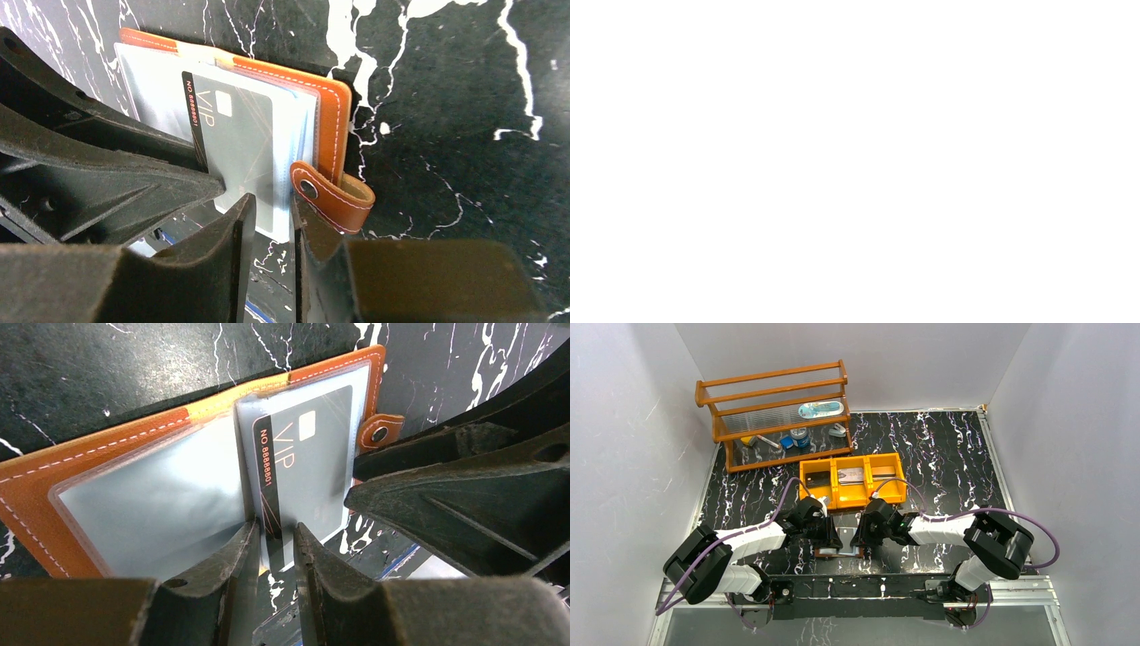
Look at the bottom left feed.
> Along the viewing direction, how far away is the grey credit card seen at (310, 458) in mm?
roughly 138 millimetres
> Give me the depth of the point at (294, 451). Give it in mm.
roughly 129 millimetres
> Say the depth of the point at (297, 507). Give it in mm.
roughly 147 millimetres
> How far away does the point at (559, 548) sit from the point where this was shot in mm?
roughly 113 millimetres
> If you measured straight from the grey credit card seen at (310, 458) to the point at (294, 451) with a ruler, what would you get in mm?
roughly 12 millimetres
